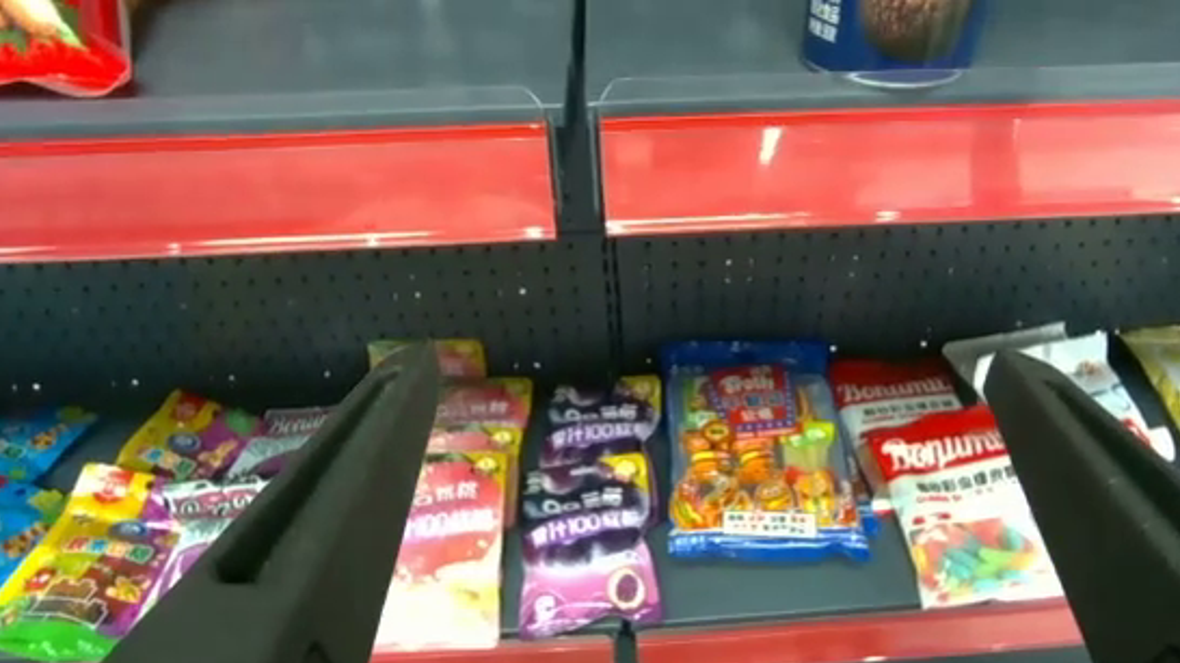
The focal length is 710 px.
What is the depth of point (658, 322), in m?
0.69
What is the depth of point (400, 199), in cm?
23.7
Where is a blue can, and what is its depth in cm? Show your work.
Location: (889, 42)
Edge pixels: (805, 43), (975, 43)
Apparent size = 975 − 805 = 170 px
Actual size ≈ 5.9 cm
Distance from the camera = focal length × actual size ÷ apparent size = 710 × 5.9 ÷ 170 = 24.6 cm
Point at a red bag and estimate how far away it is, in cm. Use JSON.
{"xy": [48, 42], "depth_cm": 24.4}
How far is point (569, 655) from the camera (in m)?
0.54
